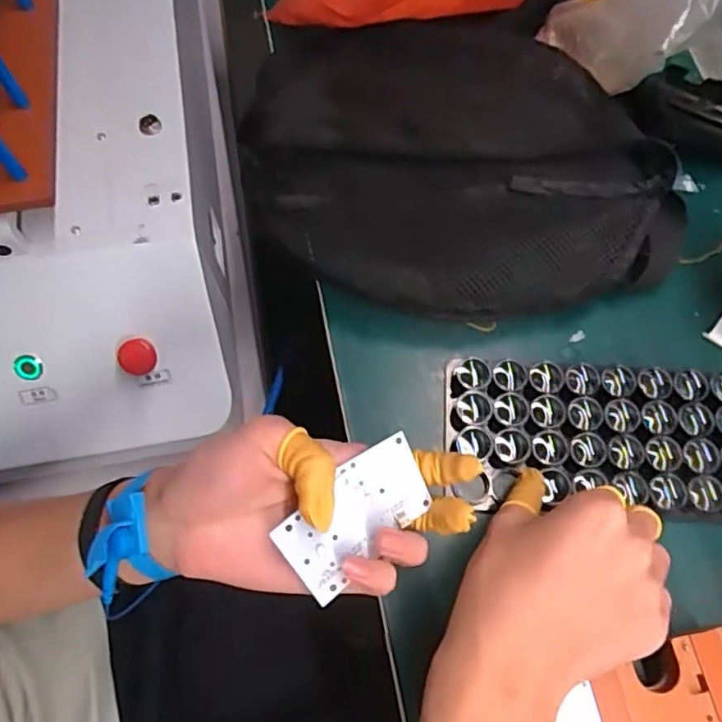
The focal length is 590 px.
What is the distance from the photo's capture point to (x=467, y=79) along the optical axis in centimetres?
42.8

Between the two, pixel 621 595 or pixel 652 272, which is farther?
pixel 652 272

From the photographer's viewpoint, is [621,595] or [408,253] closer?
[621,595]

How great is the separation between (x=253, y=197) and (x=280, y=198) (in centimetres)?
1.9

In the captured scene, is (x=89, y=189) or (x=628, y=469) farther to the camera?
(x=89, y=189)

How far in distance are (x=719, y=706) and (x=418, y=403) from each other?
0.808 feet

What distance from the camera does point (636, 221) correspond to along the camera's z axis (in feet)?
1.349

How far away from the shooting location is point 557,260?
1.339 ft

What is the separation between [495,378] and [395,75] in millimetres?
229

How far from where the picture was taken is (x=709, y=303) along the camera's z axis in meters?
0.426

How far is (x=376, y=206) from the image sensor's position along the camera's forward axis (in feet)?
1.386

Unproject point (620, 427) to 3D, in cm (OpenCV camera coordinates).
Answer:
(16.4, 4.2, 37.4)

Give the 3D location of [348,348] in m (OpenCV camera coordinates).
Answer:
(-0.009, -0.009, 0.424)

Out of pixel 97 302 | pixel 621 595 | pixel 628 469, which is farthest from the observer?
pixel 97 302

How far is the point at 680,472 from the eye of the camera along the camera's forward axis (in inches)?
14.33

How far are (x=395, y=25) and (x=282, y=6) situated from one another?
0.333 ft

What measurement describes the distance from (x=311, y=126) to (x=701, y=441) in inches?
13.38

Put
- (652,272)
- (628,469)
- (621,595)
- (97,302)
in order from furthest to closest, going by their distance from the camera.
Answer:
(97,302), (652,272), (628,469), (621,595)

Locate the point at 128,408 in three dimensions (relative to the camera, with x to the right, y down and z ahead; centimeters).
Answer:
(-19.8, 4.0, 50.6)

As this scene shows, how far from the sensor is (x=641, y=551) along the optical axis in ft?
0.896

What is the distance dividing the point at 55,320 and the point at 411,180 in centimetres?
29.5

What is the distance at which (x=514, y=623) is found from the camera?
0.840 ft

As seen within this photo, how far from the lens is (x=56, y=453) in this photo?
51.4 cm
